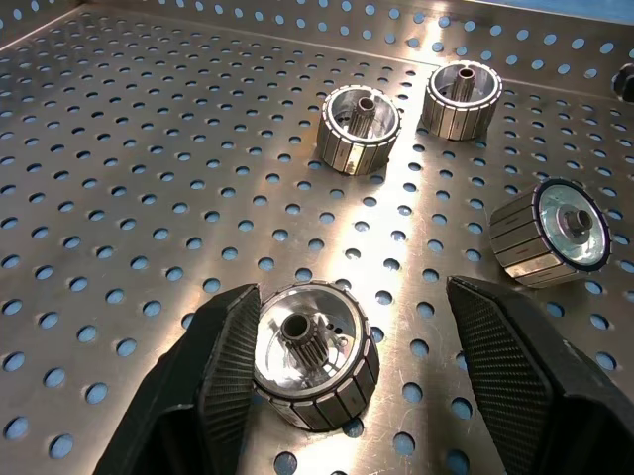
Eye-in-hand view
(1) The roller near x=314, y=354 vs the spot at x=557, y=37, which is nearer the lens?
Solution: the roller near x=314, y=354
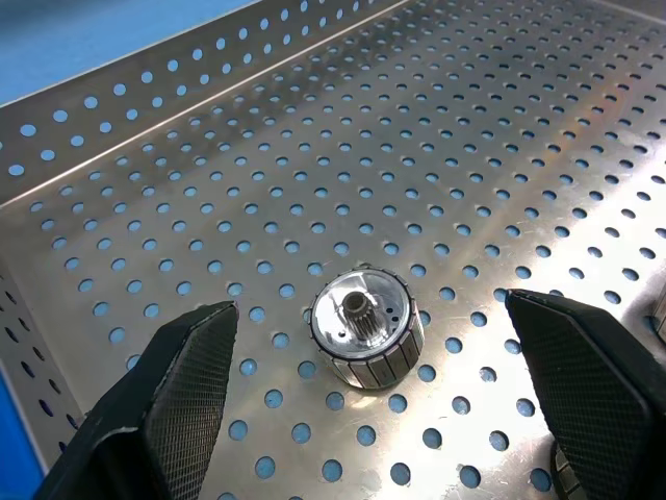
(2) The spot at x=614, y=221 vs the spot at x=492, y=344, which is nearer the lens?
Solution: the spot at x=492, y=344
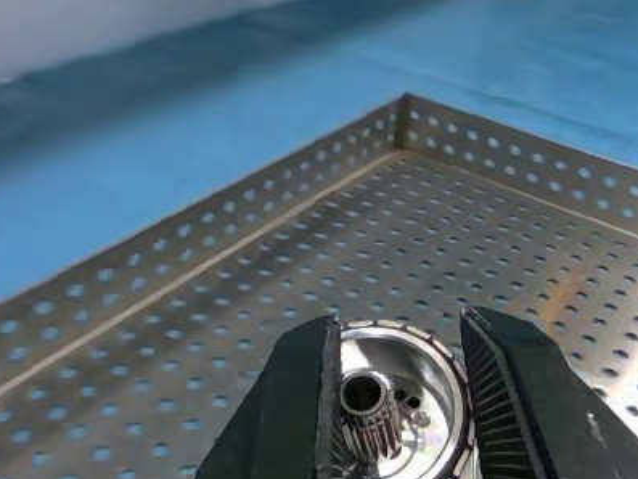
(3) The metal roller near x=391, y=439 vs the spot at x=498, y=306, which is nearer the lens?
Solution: the metal roller near x=391, y=439
